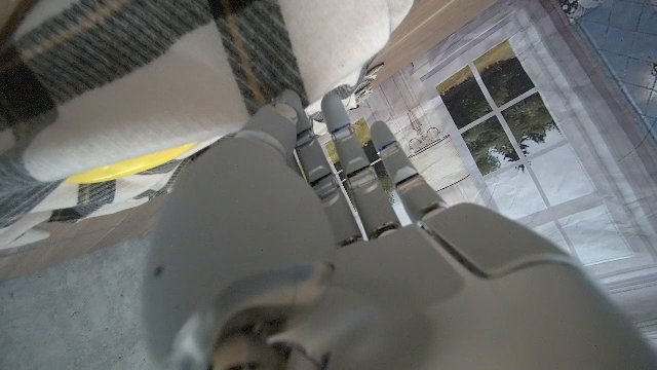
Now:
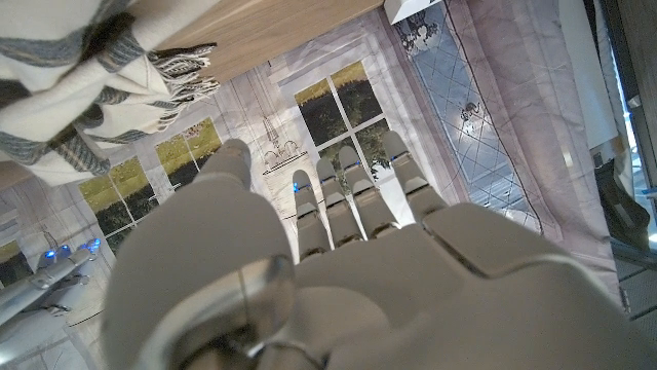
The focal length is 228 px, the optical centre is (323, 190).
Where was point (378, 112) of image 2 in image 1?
[529, 87]
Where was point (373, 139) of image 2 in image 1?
[522, 115]
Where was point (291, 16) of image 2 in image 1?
[442, 23]
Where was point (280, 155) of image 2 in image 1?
[423, 141]
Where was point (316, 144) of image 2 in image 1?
[459, 127]
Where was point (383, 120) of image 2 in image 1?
[535, 94]
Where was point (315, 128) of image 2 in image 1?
[457, 113]
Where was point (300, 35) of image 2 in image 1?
[444, 33]
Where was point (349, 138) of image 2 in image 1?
[494, 117]
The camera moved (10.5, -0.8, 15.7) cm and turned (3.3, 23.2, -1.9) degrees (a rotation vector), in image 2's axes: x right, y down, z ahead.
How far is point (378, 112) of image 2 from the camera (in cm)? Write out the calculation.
Match in image 1: (529, 87)
Lens distortion: small, but non-square pixels can throw off triangulation
Depth ~ 51.3 cm
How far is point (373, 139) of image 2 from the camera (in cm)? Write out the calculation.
Match in image 1: (522, 115)
Lens distortion: small
With the camera's turn undone = (522, 115) rotated by (-3.3, -23.2, 1.9) degrees = (397, 147)
Shift in x = 397 - 373 = 24 px
Pixels from centre = 397 - 323 = 74 px
Depth = (focal length * move right - pixels from centre * move ahead) / shift = (228 * 10.5 - 74 * 15.7) / 24 = (2394 - 1161.8) / 24 = 1232.2 / 24 = 51.3 cm
